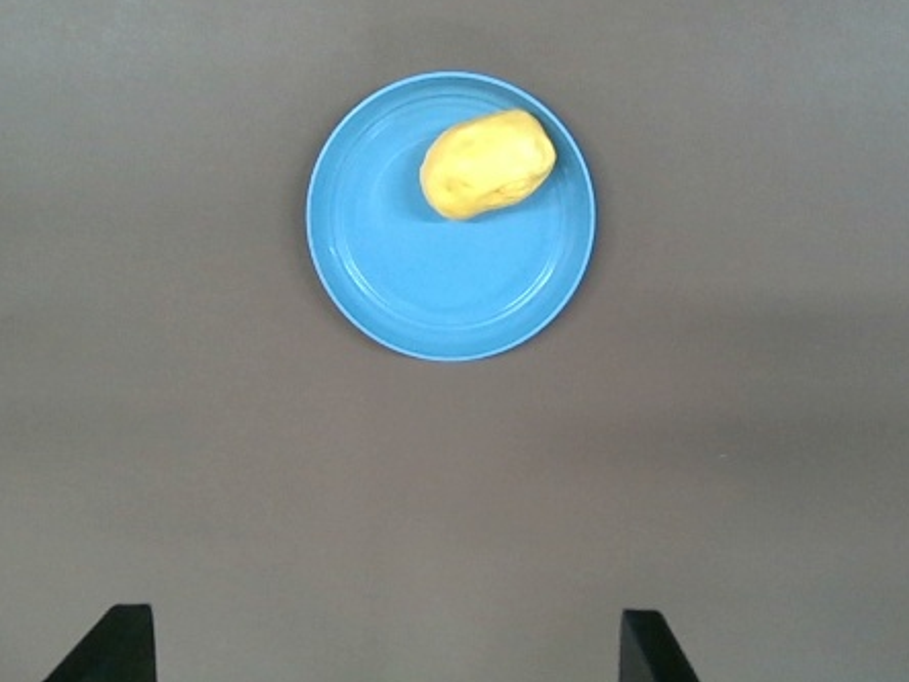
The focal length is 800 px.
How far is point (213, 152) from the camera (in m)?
0.555
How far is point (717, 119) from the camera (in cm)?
54.1
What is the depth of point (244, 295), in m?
0.580
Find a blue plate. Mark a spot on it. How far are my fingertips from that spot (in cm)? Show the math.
Where the fingertips would meet: pixel (395, 627), depth ≈ 16.4 cm
Blue plate: pixel (430, 285), depth ≈ 57.0 cm
Ahead = object depth - fingertip depth = 57.0 - 16.4 = 40.6 cm
Right of the fingertips ≈ -0.1 cm
Down from the fingertips ≈ -9.8 cm
Total distance = √(ahead² + right² + down²) = √(40.6² + (-0.1)² + (-9.8)²) = 41.8 cm
